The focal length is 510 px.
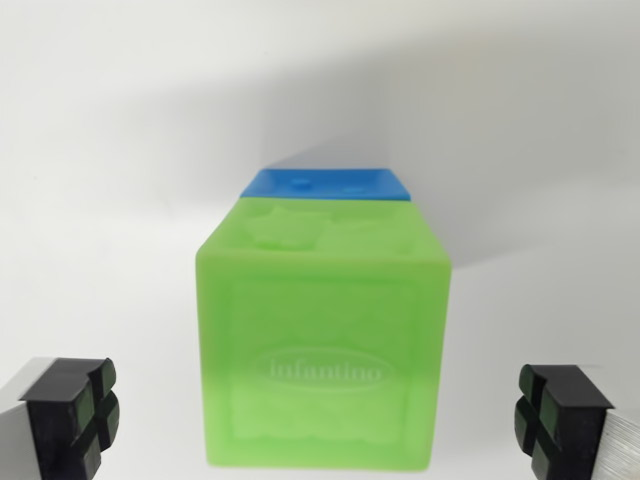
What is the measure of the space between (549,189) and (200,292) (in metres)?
0.157

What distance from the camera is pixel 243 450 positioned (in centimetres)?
11.9

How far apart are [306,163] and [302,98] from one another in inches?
0.99

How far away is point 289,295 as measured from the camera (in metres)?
0.107

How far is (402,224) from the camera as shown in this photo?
13.1cm

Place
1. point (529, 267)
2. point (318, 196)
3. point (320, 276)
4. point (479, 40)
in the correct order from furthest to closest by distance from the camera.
point (529, 267)
point (479, 40)
point (318, 196)
point (320, 276)

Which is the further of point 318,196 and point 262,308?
point 318,196

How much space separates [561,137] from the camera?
0.659ft

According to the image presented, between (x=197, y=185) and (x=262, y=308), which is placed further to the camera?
(x=197, y=185)

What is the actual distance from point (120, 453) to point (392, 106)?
0.207 m

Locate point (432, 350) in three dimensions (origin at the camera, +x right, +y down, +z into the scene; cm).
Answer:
(2.3, 2.4, 11.1)

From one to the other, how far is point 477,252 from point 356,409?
120 mm

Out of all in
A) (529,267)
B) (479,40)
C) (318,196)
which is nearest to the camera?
(318,196)

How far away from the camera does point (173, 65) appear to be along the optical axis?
0.195 m

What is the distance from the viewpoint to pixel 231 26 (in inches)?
7.49

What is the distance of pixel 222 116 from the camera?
0.200 metres

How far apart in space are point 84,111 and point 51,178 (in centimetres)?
3.2

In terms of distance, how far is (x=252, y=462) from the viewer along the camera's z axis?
0.120m

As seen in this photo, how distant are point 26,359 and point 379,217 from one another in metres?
0.190

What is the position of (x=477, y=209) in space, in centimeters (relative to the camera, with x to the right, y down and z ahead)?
(6.2, -1.3, 21.0)

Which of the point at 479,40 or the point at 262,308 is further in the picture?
the point at 479,40

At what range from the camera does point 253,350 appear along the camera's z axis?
0.363 ft

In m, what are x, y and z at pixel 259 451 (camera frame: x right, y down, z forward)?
(-0.016, 0.049, 0.119)
